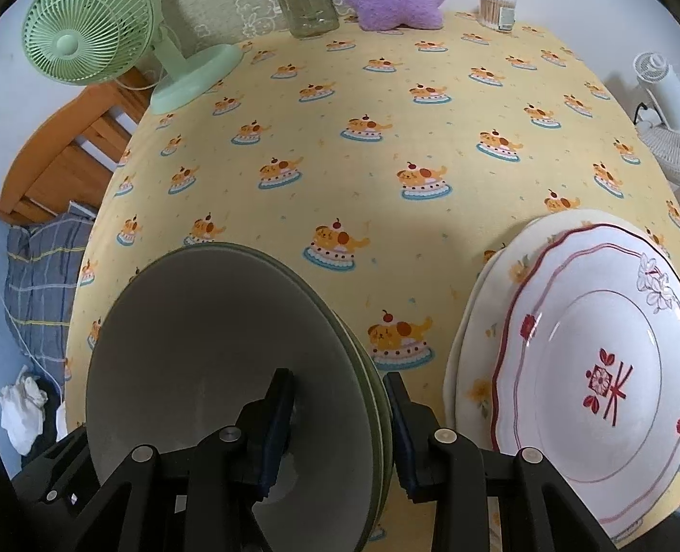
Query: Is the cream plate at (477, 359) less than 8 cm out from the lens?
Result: No
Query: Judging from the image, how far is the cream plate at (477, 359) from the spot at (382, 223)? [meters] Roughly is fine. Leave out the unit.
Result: 0.11
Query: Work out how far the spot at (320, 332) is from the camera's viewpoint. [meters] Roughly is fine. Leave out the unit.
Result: 0.07
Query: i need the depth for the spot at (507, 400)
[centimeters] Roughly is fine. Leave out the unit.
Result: 10
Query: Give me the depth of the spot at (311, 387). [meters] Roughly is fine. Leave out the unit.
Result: 0.10
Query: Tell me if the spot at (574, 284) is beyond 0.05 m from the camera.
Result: Yes
